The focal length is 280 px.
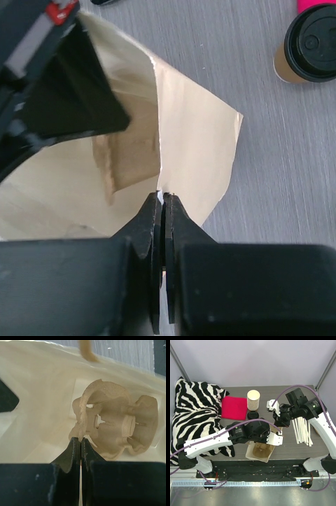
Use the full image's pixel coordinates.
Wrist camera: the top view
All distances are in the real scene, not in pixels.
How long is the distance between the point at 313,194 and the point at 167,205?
389mm

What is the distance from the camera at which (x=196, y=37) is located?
41.6 cm

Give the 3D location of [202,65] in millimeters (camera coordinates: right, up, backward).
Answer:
(53, 158, -420)

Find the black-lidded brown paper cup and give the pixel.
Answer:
(322,43)

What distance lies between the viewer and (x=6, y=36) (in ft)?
0.30

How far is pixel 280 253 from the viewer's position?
34 millimetres

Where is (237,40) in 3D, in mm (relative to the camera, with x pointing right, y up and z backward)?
(105, 194, -413)

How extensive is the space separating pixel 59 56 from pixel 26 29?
0.116 feet

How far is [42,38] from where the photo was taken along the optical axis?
0.344 feet

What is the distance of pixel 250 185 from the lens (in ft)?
1.43

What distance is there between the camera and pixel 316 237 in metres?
0.44

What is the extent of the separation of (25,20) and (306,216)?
0.46 metres

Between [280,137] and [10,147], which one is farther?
[280,137]

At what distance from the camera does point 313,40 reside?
12.31 inches

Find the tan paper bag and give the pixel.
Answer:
(192, 136)

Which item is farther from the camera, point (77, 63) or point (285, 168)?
point (285, 168)

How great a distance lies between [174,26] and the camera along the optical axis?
415 mm

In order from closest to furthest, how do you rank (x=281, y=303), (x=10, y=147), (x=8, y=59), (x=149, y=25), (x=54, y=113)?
(x=281, y=303)
(x=8, y=59)
(x=10, y=147)
(x=54, y=113)
(x=149, y=25)

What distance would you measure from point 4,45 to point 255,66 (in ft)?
1.29
